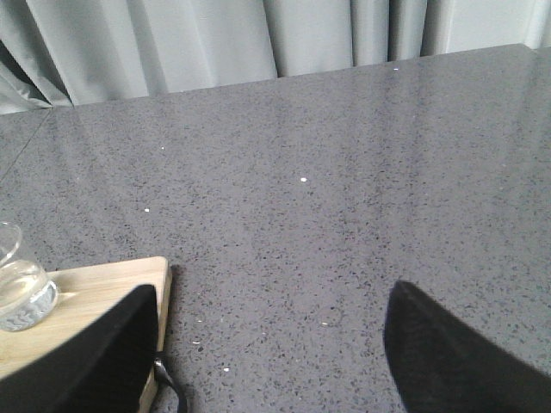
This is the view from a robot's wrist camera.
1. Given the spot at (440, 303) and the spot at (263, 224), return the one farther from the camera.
spot at (263, 224)
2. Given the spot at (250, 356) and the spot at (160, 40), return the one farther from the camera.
spot at (160, 40)
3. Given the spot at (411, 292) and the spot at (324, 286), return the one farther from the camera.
spot at (324, 286)
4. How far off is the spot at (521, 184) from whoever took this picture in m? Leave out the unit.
0.378
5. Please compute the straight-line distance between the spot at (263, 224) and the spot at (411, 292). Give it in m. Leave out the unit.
0.269
